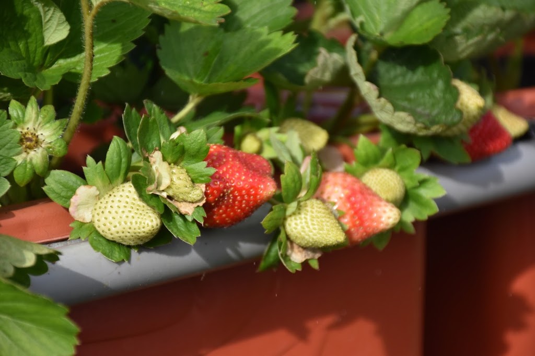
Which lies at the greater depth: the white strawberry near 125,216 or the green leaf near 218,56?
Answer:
the green leaf
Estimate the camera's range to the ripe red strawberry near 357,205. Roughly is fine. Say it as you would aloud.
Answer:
nineteen inches
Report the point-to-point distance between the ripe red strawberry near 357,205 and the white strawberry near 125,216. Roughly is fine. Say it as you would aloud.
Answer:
five inches
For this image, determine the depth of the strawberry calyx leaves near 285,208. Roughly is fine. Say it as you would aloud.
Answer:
eighteen inches
